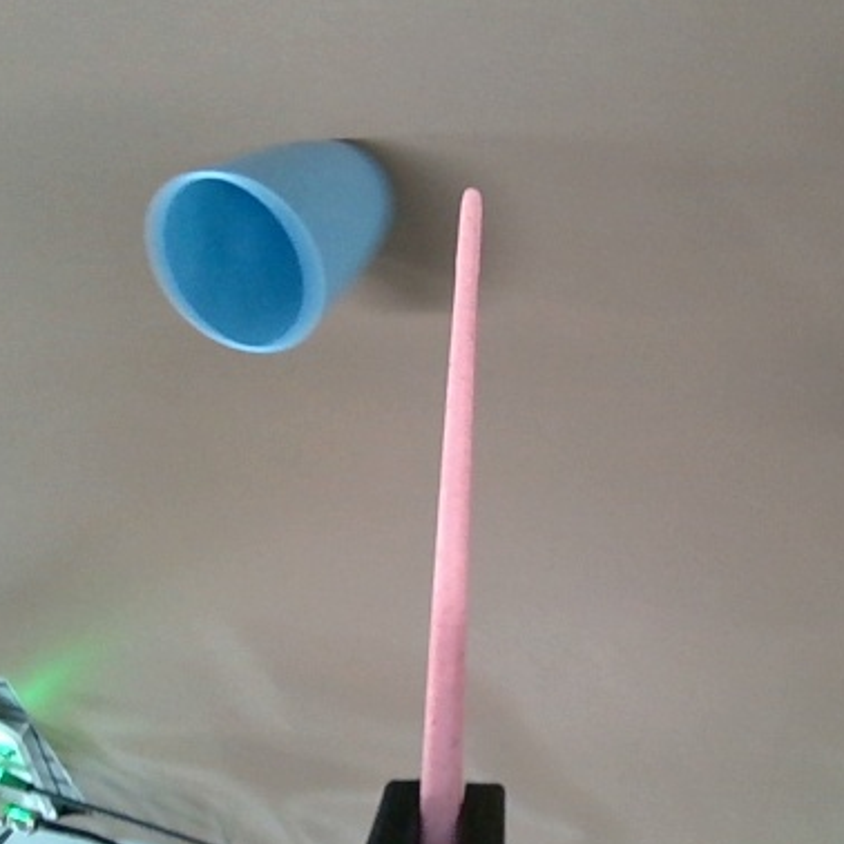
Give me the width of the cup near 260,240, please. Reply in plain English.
The width across the cup near 260,240 works out to 81 millimeters.
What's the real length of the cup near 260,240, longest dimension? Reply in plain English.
The span of the cup near 260,240 along its longest direction is 114 millimeters.
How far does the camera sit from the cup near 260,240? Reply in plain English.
The distance between the camera and the cup near 260,240 comes out to 429 millimeters.
